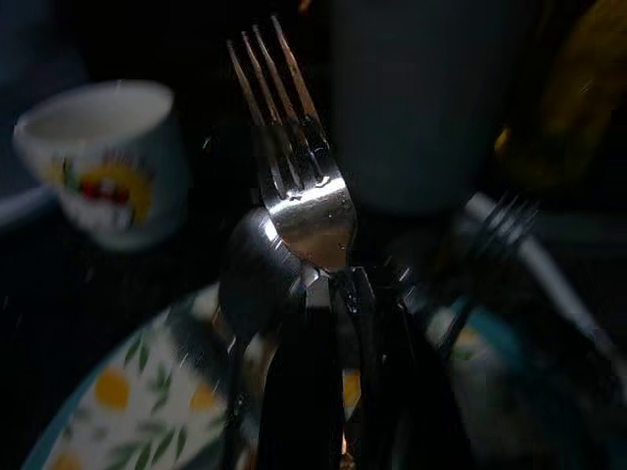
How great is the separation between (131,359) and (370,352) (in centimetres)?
13.0

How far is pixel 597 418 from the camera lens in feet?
0.487

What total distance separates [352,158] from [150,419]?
0.201m

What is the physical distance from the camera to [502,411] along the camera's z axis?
15.1cm

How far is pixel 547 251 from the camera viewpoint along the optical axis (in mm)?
282

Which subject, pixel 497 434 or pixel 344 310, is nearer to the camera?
pixel 344 310

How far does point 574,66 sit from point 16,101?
0.358 meters

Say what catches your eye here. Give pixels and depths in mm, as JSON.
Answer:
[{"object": "spoon", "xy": [253, 286], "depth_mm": 126}, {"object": "silver fork", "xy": [295, 186], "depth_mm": 125}]

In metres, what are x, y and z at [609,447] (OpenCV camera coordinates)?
(0.103, 0.078, 0.141)

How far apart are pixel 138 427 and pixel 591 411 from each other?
0.171 metres

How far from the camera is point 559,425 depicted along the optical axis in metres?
0.146

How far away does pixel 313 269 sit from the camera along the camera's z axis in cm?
11.4

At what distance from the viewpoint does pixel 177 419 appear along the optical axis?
154 millimetres

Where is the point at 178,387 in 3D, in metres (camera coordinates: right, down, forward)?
(-0.057, 0.065, 0.164)

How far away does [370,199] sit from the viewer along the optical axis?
28.7cm

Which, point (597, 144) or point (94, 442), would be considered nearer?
point (94, 442)

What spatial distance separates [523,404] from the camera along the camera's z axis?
152 millimetres
